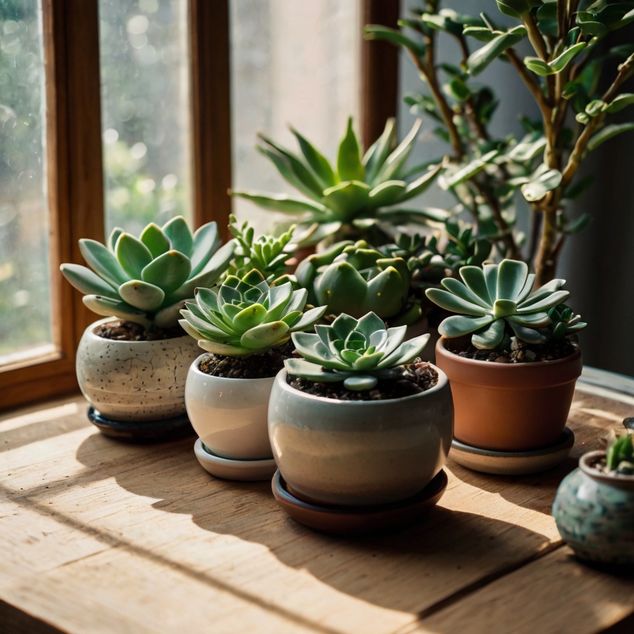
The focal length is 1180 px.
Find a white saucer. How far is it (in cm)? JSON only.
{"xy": [512, 457], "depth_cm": 88.6}
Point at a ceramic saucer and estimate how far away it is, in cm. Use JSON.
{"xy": [358, 514], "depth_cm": 78.9}
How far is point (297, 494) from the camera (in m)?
0.82
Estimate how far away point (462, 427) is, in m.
0.90
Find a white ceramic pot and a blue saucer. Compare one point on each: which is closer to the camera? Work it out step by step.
White ceramic pot: at (359, 444), depth ≈ 77.2 cm
Blue saucer: at (142, 428), depth ≈ 94.9 cm
Compare the depths: 77.2 < 94.9
Closer to the camera: white ceramic pot
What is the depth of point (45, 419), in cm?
102.2
